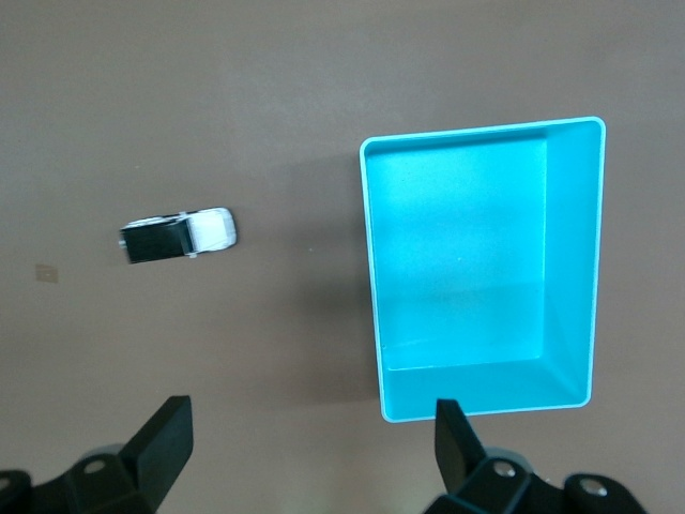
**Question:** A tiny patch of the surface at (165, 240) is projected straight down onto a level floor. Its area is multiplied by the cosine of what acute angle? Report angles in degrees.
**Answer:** 4

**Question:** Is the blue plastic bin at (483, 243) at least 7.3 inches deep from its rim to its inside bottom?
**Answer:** no

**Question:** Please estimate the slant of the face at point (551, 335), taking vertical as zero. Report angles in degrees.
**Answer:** 4

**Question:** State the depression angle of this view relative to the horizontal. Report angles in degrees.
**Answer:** 77

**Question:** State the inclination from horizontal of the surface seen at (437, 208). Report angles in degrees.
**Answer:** 0

